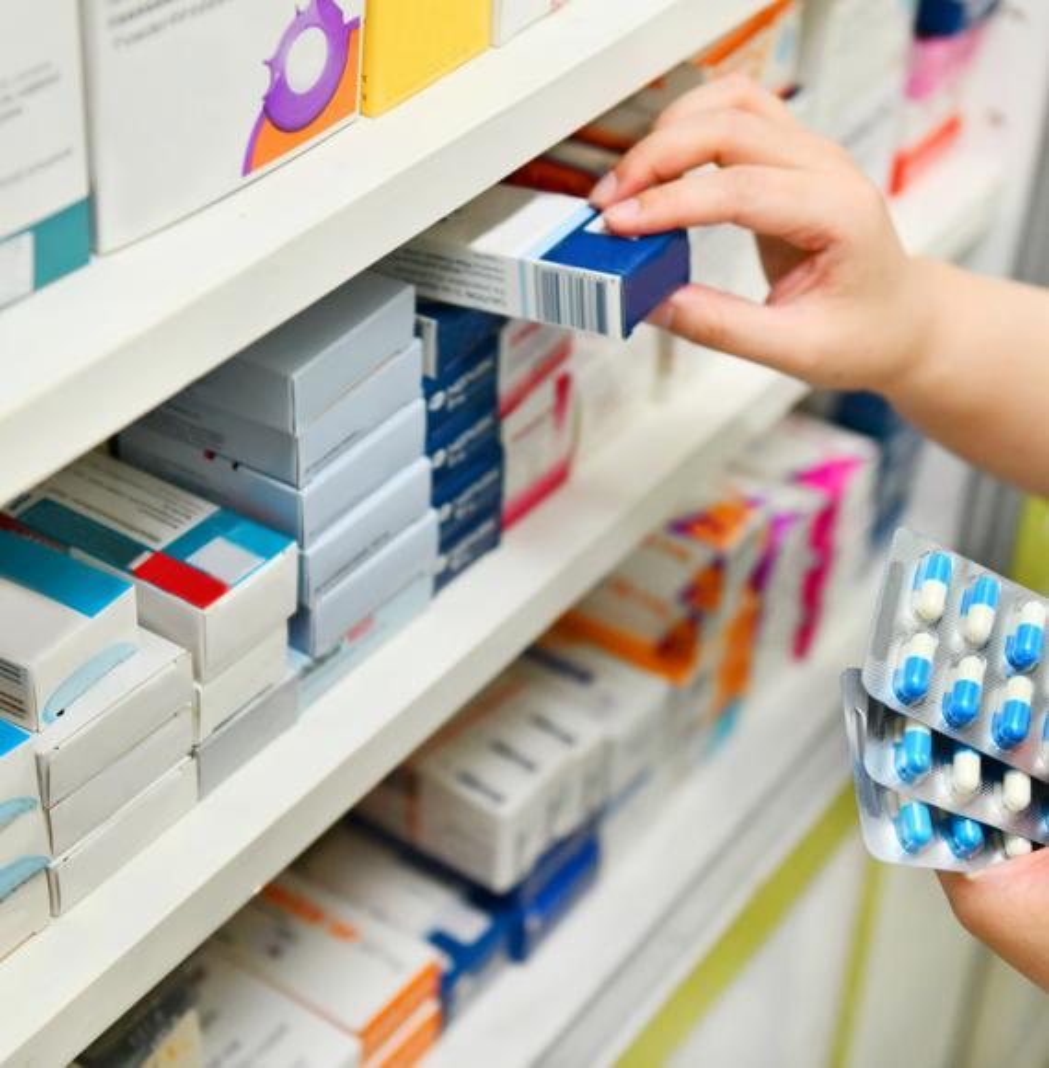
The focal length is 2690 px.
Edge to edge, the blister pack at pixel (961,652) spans 53 mm.
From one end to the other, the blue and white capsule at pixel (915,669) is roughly 20 mm.
